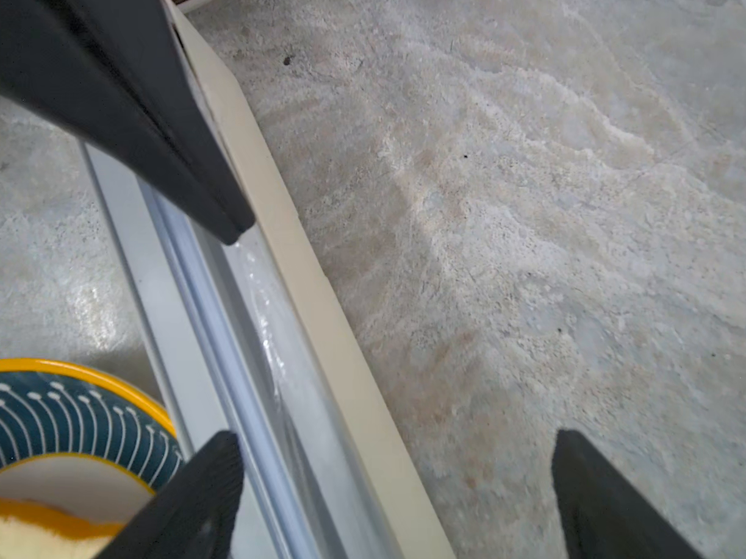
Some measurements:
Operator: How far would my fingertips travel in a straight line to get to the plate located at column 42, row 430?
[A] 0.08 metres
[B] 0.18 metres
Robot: [B] 0.18 metres
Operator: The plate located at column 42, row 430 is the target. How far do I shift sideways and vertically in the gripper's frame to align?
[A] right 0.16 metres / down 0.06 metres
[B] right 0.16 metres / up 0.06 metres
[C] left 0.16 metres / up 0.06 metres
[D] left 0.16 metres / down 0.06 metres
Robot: [D] left 0.16 metres / down 0.06 metres
